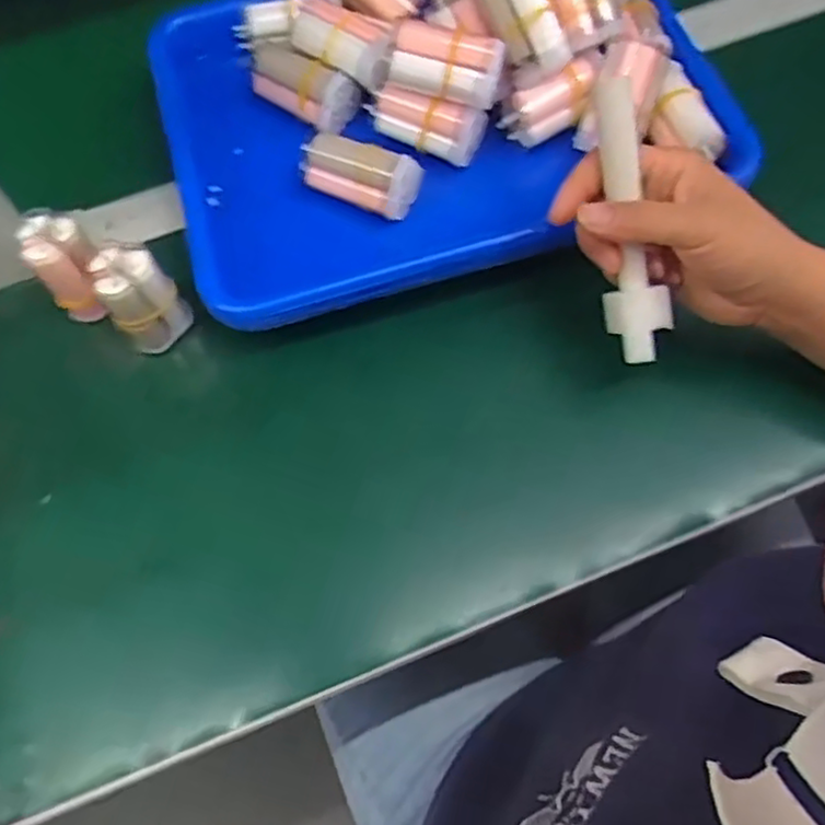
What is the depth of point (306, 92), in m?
0.450
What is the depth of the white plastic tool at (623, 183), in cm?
35.5
